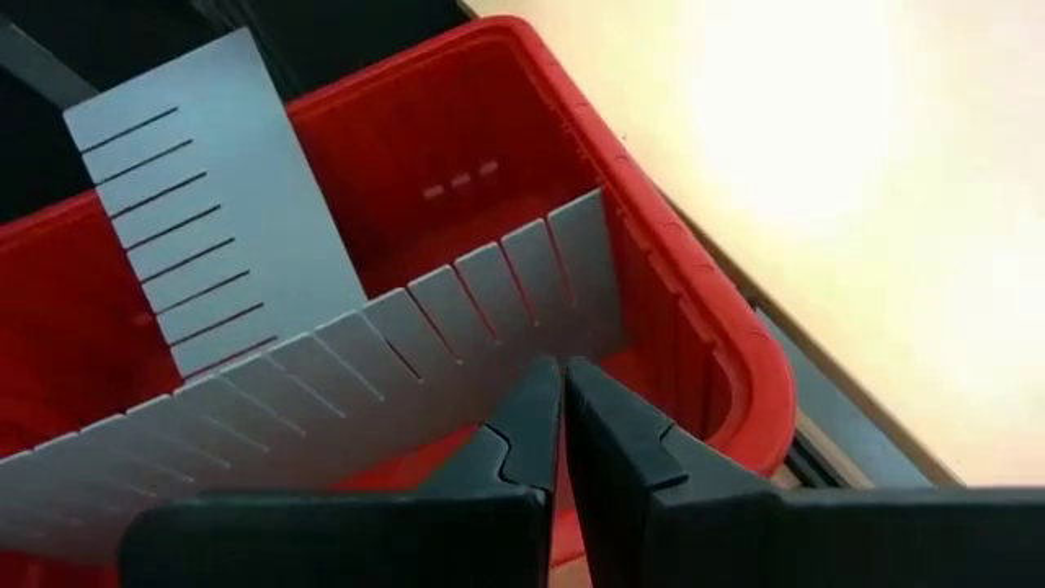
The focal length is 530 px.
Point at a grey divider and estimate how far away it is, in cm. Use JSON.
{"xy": [183, 136], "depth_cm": 46.8}
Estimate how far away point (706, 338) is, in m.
0.249
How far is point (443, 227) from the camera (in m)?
0.612
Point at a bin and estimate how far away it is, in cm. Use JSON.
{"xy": [459, 139], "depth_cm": 54.3}
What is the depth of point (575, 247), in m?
0.358
